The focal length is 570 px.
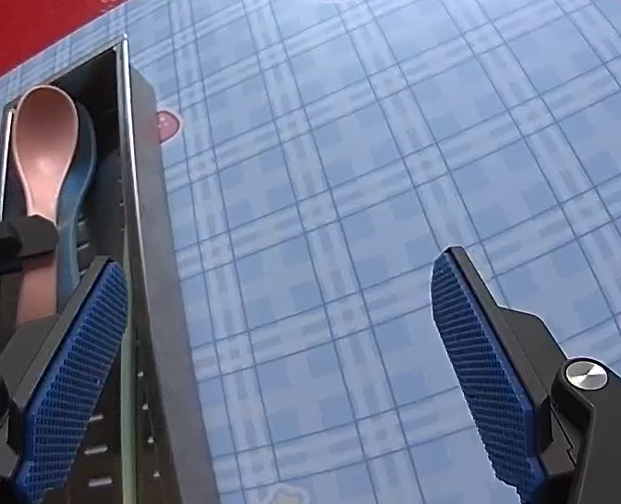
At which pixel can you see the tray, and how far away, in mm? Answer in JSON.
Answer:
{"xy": [164, 300], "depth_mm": 236}

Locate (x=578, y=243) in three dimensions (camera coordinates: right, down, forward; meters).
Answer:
(0.102, 0.001, 0.203)

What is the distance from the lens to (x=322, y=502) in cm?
20.4

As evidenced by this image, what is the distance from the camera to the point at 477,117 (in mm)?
238

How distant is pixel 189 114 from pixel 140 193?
0.07 metres

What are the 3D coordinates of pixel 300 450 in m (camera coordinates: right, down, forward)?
(-0.003, 0.078, 0.215)

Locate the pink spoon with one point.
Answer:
[43,146]

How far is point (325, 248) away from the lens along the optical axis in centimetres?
24.3

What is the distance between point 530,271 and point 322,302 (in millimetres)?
84

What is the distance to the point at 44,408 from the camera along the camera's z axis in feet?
0.26

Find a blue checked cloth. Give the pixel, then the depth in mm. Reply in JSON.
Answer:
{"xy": [468, 114], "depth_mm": 240}

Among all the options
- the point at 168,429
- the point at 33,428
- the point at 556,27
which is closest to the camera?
the point at 33,428

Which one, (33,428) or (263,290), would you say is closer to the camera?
(33,428)

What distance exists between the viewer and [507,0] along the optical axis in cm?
25.1

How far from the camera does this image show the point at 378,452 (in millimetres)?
204

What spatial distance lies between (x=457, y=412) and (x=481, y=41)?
0.17 metres

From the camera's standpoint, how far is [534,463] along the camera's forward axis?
0.07 metres

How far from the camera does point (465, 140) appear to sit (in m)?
0.24

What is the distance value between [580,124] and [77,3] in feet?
1.25

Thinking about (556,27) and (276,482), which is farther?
(556,27)
